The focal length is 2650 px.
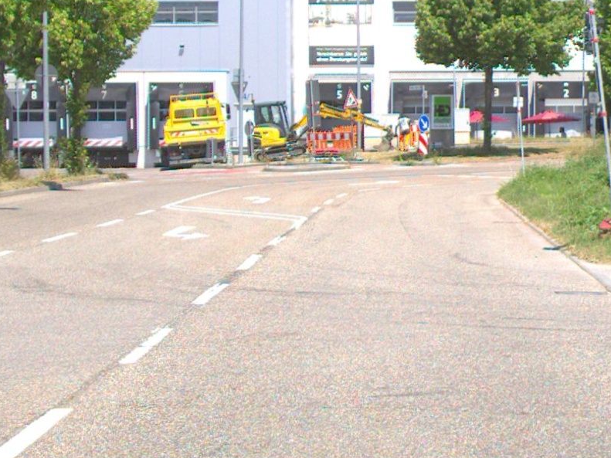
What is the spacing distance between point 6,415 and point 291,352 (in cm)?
456

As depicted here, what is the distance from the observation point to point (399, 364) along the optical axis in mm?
17196

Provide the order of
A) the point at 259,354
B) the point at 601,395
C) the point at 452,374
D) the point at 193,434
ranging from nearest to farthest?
1. the point at 193,434
2. the point at 601,395
3. the point at 452,374
4. the point at 259,354

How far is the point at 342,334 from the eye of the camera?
19668 millimetres

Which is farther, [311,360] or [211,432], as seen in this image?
[311,360]

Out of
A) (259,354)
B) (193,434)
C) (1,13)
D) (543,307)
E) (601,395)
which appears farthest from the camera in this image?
(1,13)

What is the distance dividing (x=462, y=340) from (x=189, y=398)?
479 centimetres

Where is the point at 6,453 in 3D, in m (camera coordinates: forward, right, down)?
(12.14, -1.36, 1.02)

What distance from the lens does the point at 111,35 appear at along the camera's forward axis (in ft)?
245

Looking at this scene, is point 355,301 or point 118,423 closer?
point 118,423

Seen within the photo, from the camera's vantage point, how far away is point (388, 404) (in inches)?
577

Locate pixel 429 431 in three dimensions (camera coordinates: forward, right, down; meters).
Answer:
(13.29, 0.62, 1.01)

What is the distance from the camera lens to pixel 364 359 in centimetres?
1748

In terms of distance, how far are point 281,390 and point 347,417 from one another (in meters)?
1.53

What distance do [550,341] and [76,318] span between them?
12.7ft

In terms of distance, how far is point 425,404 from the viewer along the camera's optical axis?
1465cm

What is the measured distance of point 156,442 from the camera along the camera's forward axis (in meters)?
12.8

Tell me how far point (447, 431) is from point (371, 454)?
3.47 ft

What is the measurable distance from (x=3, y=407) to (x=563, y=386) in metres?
3.55

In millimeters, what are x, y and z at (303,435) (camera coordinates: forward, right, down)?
(13146, -11, 1013)

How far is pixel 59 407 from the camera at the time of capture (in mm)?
14223

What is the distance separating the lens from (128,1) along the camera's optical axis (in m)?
74.6
